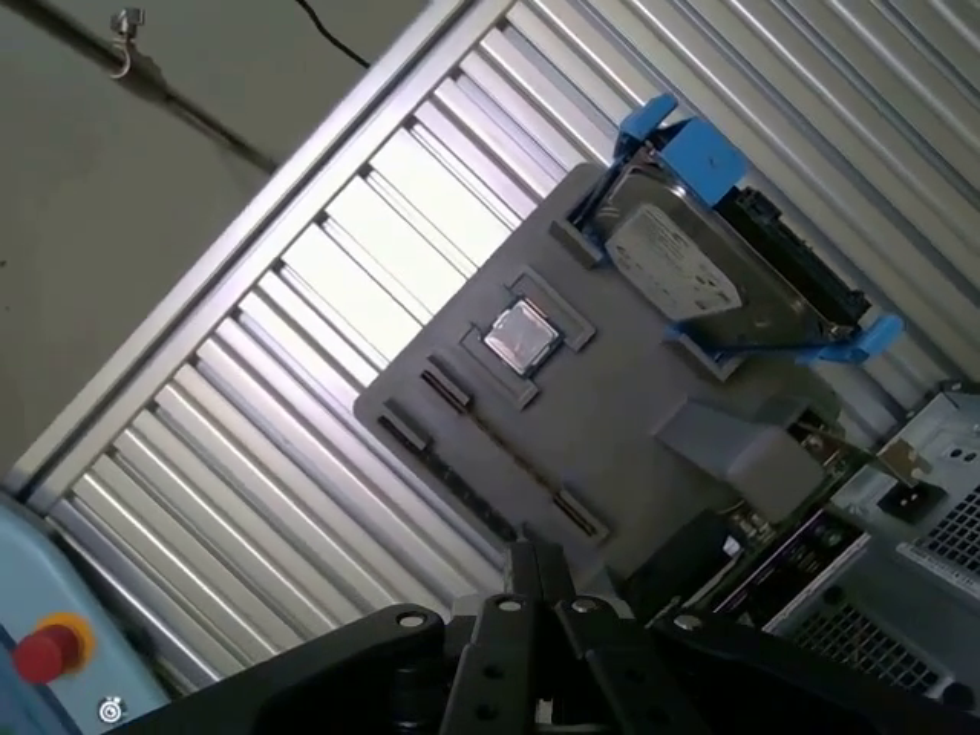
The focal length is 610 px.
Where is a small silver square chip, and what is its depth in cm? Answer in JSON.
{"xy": [522, 337], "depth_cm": 34.5}
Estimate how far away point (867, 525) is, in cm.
31.4
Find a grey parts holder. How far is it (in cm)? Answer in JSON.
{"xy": [532, 398], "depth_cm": 35.7}
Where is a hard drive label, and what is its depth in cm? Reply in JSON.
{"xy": [651, 251], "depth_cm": 27.7}
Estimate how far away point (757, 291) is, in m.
0.225
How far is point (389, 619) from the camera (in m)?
0.104
